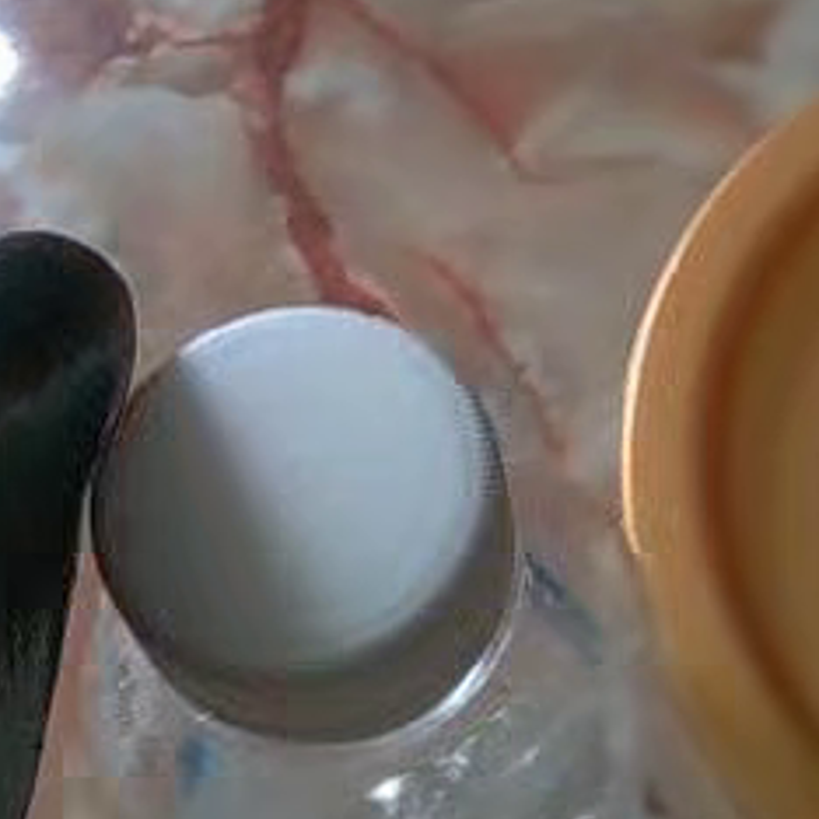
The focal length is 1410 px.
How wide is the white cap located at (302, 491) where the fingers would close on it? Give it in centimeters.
2.8 centimeters
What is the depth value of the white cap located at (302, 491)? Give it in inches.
The depth is 3.8 inches.
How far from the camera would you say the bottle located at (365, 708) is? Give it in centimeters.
The camera is 9.4 centimeters from the bottle located at (365, 708).
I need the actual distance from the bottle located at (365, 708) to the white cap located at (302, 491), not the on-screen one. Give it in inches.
approx 0.6 inches
